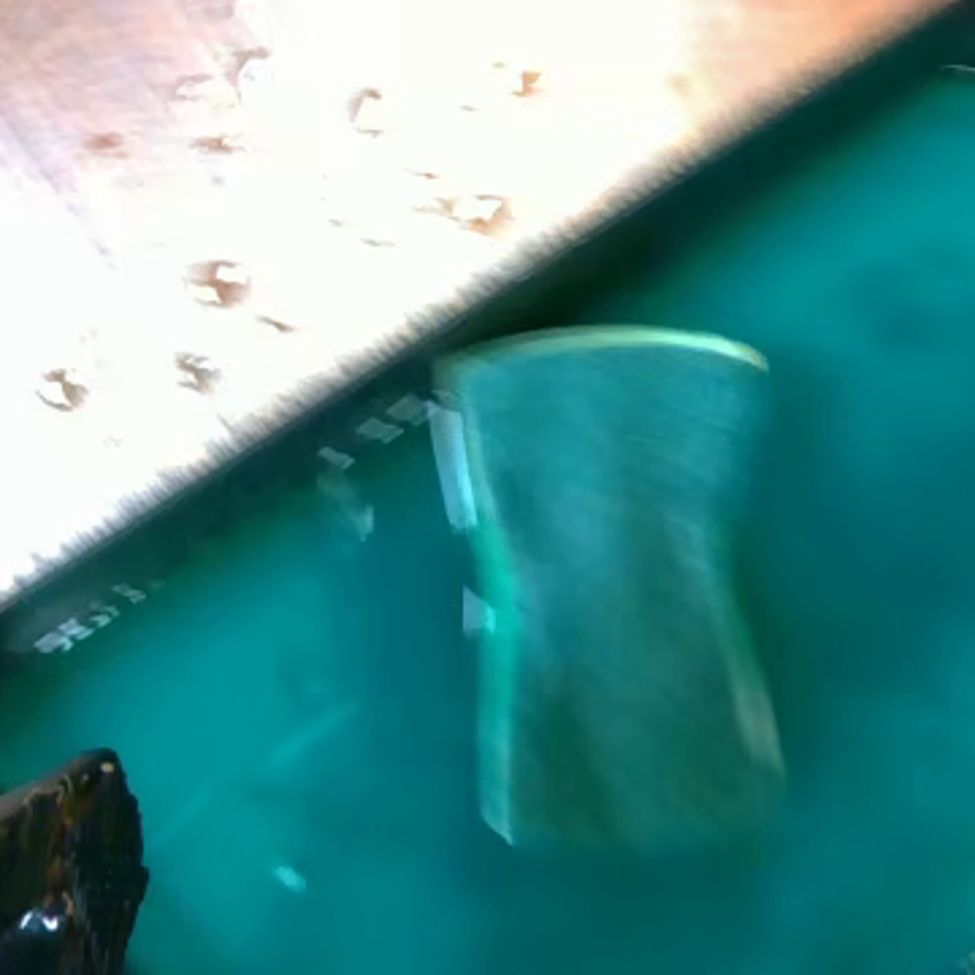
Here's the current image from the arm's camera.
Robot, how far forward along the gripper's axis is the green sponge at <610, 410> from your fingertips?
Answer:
The gripper's remaining advance to be level with the green sponge at <610, 410> is 7.7 cm.
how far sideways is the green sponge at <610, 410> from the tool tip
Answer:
The lateral offset of the green sponge at <610, 410> from the gripper fingertips is 0.6 cm right.
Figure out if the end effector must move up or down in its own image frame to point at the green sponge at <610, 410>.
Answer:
As shown by the wrist cam, the gripper reaches the green sponge at <610, 410> in aim by moving up.
